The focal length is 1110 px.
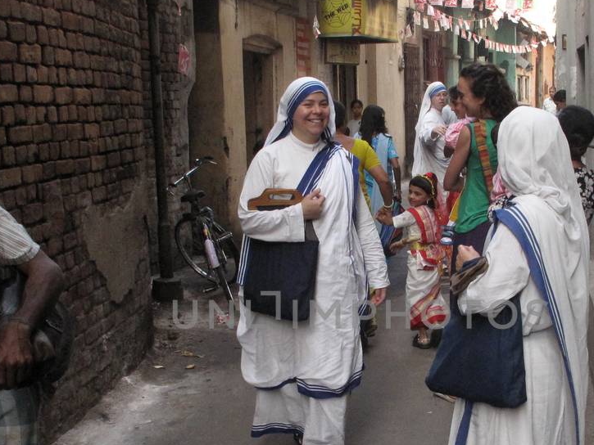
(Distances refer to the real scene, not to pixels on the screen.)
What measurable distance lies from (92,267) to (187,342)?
2080mm

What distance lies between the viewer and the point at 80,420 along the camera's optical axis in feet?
21.6

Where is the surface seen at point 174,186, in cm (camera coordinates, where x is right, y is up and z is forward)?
(-128, 37, 1180)

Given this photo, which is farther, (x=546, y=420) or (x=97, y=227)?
(x=97, y=227)

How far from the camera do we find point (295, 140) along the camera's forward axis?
593 cm

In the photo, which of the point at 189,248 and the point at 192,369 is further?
the point at 189,248

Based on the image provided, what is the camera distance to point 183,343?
345 inches

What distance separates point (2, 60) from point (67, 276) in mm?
1343

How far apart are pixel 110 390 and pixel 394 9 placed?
53.2ft

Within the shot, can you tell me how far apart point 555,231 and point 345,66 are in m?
18.6

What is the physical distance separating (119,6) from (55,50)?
1369 mm

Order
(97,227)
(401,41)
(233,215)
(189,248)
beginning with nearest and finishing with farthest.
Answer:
(97,227) < (189,248) < (233,215) < (401,41)

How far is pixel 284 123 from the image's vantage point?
5.97m

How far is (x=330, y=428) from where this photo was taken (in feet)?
18.6

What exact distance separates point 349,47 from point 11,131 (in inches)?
582

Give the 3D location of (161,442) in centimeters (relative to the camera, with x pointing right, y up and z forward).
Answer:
(-78, -126, 635)

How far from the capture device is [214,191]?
14.1 metres

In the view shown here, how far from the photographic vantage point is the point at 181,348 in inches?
339

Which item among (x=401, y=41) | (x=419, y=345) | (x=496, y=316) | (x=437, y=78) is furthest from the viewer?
(x=437, y=78)

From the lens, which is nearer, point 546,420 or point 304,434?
point 546,420

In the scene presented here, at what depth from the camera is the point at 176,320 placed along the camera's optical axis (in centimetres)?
960

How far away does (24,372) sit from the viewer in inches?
134

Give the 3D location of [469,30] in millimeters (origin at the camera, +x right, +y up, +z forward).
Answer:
(4485, 4978, 29172)
